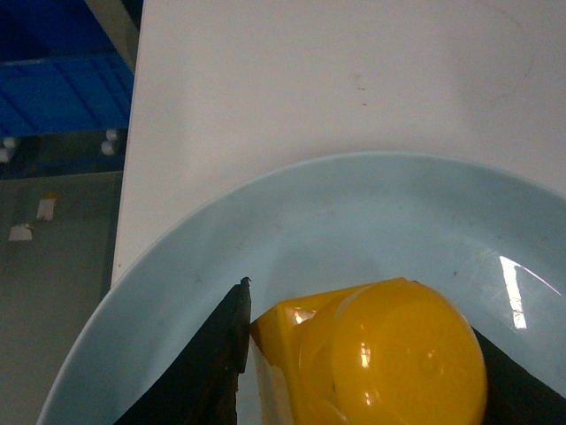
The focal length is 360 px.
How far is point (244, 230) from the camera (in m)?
0.123
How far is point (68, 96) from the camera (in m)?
0.671
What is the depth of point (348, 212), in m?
0.125
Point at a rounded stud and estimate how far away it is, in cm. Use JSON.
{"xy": [380, 354], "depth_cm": 6.0}
